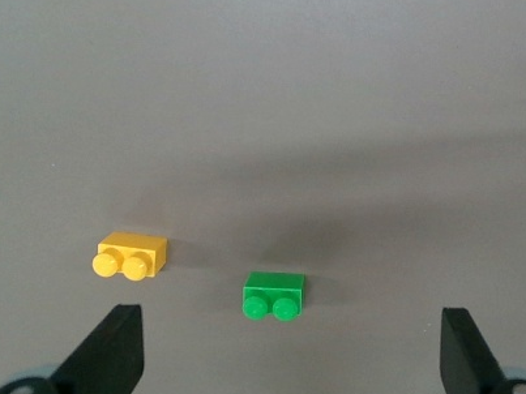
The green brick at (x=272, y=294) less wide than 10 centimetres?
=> Yes.
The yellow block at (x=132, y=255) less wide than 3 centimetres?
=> No.
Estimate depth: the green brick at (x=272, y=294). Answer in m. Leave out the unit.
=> 0.539
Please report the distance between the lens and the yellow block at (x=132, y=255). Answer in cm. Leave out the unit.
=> 53.2
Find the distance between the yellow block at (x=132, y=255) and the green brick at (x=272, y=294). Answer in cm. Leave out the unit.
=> 15.3
